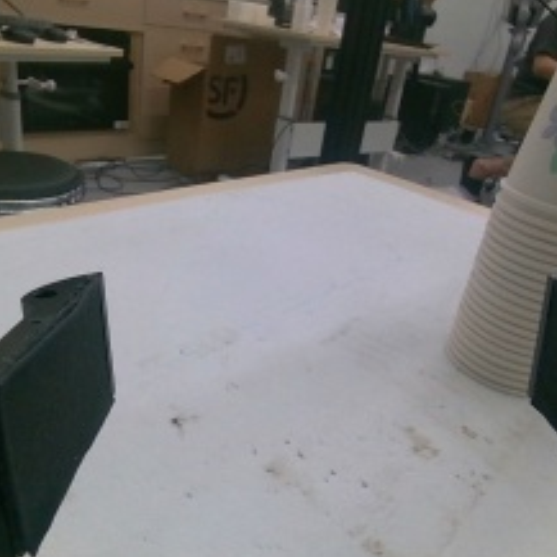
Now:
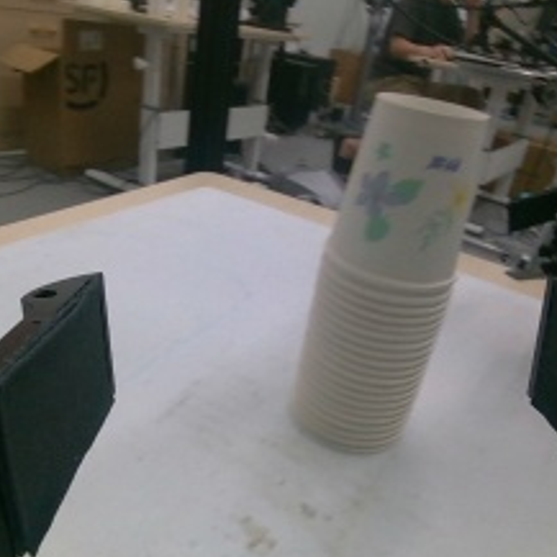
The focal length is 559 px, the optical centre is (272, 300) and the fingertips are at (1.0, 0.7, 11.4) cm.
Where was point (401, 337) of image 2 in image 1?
out of view
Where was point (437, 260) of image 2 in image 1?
out of view
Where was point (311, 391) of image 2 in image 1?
[474, 329]
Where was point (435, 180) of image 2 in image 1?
out of view
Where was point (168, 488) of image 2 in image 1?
[334, 394]
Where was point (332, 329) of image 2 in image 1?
[503, 264]
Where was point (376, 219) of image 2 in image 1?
out of view
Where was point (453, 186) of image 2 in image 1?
out of view
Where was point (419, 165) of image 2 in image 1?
out of view
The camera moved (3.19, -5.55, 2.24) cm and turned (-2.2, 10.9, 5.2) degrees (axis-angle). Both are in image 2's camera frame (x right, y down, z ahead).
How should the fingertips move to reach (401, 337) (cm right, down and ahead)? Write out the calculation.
Match in image 1: out of view, so can't triangulate
Depth by eye: about 28.4 cm
Right of the camera = (x - centre x) * depth / focal length = (401 - 272) * 28.4 / 559 = 6.6 cm
Down from the camera = (y - centre y) * depth / focal length = (337 - 300) * 28.4 / 559 = 1.9 cm
From the fingertips = (right, down, depth) - fingertips = (6.6, 1.9, 28.4) - (1.0, 0.7, 11.4) = (5.6, 1.2, 17.0) cm
Would closing now pinch that exact spot? no
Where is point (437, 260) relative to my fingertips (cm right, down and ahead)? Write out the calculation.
Match in image 1: out of view, so can't triangulate
Depth by eye: about 27.0 cm
Right of the camera = (x - centre x) * depth / focal length = (437 - 272) * 27.0 / 559 = 8.0 cm
Down from the camera = (y - centre y) * depth / focal length = (260 - 300) * 27.0 / 559 = -1.9 cm
From the fingertips = (right, down, depth) - fingertips = (8.0, -1.9, 27.0) - (1.0, 0.7, 11.4) = (7.0, -2.6, 15.6) cm
Would closing now pinch that exact spot? no
